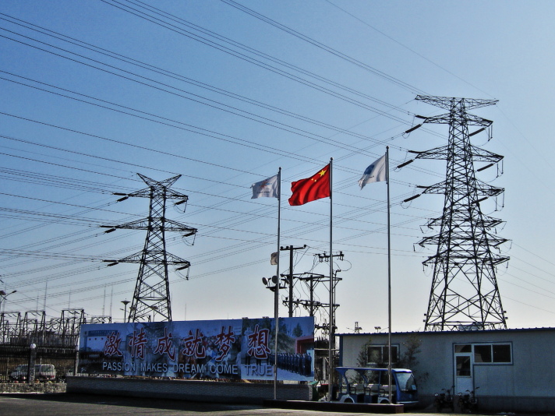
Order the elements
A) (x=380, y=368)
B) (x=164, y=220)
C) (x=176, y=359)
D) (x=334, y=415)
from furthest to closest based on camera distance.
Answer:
(x=164, y=220)
(x=176, y=359)
(x=380, y=368)
(x=334, y=415)

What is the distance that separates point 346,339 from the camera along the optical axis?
32485 mm

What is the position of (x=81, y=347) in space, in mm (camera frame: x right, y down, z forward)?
(-11675, 8290, 37725)

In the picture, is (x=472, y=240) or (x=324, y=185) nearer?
(x=324, y=185)

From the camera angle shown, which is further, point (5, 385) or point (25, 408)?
point (5, 385)

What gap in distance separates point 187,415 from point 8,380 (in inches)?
913

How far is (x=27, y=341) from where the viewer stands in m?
66.0

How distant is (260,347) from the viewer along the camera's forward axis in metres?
29.3

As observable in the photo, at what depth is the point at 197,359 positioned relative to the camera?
31667mm

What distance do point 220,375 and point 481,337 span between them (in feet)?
40.5

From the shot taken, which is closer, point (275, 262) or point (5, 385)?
point (275, 262)

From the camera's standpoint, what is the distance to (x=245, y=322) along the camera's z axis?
3023cm

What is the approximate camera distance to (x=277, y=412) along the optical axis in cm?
2275

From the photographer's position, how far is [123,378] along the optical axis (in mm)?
34900

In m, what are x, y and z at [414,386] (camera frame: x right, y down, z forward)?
(5.81, 7.59, 26.69)

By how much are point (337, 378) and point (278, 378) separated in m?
4.55

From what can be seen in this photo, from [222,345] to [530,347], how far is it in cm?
1404

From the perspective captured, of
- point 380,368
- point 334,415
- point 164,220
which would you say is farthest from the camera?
point 164,220

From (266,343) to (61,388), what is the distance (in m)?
17.1

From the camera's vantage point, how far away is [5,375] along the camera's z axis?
4071 cm

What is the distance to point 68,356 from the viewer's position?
41.5 meters

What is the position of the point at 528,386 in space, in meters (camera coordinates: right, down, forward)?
(10.45, 7.44, 26.08)

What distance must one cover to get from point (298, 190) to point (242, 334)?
742cm
